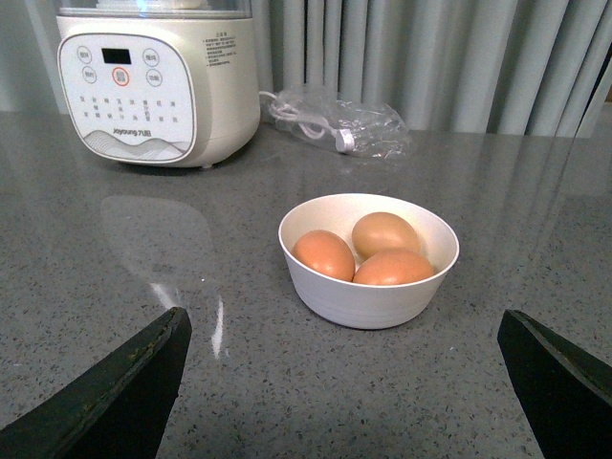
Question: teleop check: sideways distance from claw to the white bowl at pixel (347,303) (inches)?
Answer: Right by 0.6 in.

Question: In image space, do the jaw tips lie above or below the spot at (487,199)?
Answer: Below.

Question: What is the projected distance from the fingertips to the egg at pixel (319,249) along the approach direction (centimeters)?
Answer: 13.4 cm.

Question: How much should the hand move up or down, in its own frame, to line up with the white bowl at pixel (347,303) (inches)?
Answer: Down by 3.0 in.

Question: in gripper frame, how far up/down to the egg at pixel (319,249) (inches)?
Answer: Down by 2.5 in.

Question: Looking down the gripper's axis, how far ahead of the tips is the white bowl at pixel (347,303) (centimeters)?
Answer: 9.5 cm.

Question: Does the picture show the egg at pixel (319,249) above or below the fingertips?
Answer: Above.

